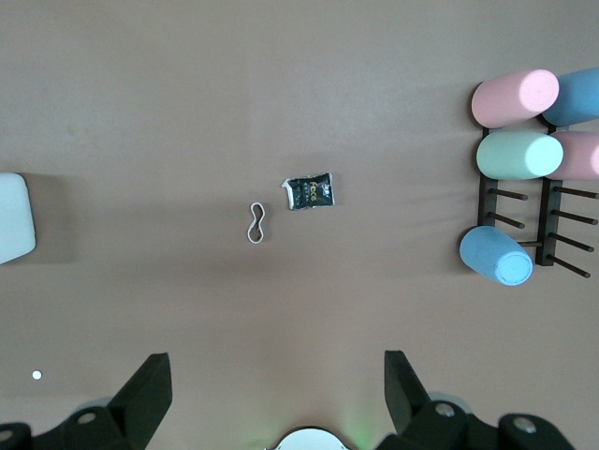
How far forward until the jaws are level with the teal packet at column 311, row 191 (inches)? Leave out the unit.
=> 17.2
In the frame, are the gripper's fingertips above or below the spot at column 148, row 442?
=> above
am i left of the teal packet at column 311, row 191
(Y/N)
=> Y
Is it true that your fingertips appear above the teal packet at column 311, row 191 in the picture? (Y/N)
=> N
